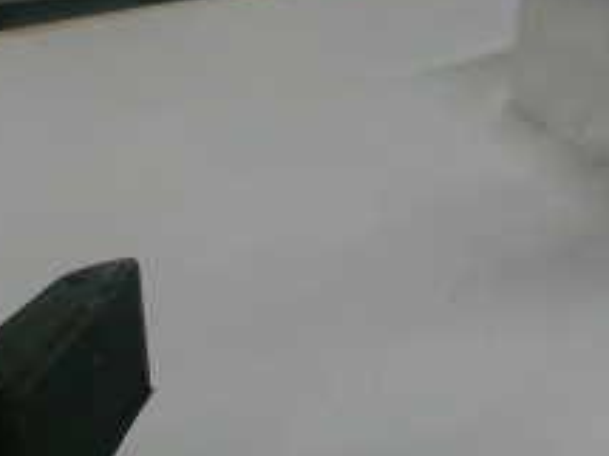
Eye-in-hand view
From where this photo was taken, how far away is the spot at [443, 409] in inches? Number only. 7.9
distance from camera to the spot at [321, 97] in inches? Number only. 14.3
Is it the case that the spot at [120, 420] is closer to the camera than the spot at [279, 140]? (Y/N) Y.
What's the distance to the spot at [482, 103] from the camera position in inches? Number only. 14.5
